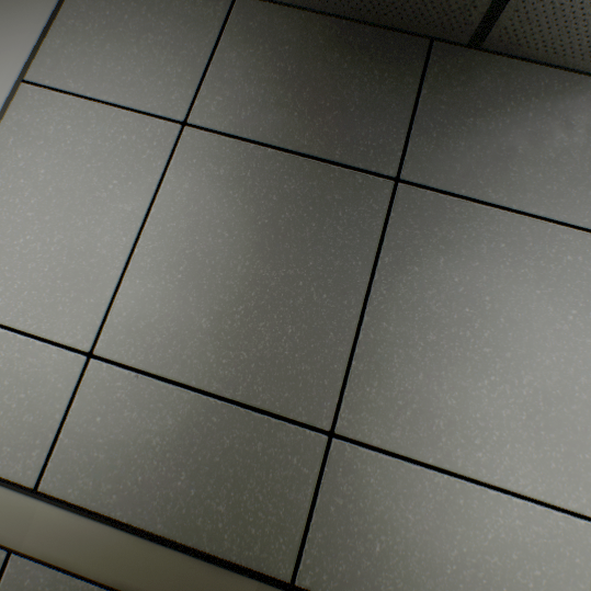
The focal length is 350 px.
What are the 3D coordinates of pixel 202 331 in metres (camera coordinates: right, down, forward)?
(-0.35, 0.13, 1.30)

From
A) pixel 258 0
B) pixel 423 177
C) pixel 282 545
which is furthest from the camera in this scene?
pixel 258 0

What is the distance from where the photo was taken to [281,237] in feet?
4.47

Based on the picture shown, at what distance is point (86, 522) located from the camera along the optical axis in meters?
1.16

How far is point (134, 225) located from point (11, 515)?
1056 millimetres

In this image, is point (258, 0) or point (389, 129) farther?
point (258, 0)

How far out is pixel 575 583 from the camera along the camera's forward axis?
1.20 meters

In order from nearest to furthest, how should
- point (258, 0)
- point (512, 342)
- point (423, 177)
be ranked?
point (512, 342), point (423, 177), point (258, 0)

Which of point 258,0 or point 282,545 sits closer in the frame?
point 282,545

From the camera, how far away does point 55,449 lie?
1.24m

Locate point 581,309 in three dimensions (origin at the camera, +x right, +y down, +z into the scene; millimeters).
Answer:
(1053, 48, 1336)

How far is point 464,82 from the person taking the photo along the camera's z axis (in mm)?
1478

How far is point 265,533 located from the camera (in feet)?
3.97

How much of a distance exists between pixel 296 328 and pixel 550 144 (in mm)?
1285

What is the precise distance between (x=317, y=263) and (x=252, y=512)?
2.92 ft

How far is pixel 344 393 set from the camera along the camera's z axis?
1.28m

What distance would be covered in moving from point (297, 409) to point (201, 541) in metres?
0.52

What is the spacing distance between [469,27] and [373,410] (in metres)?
1.57

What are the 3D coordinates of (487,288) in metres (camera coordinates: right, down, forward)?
(0.72, -0.03, 1.34)

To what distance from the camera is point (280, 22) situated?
152 centimetres

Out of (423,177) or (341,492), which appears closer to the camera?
(341,492)

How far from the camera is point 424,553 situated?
1.21 metres

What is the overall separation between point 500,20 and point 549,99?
389 millimetres
